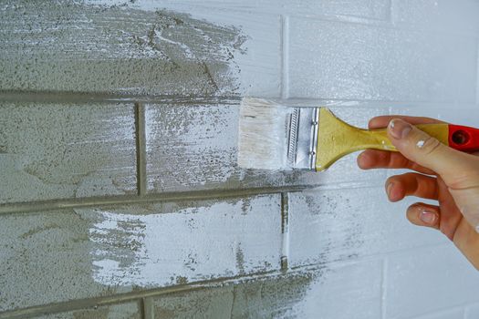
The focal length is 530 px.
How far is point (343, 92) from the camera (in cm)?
45.9
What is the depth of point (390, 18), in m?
0.47
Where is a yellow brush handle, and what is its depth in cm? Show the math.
Location: (357, 138)
Edge pixels: (317, 141), (448, 131)
Span in the image = √((448 − 317)² + (141 − 131)²) = 131 px
Physical span ≈ 9.5 cm
Depth = focal length × physical span / span in the image = 530 × 9.5 / 131 = 38.4 cm
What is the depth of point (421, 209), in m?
0.44
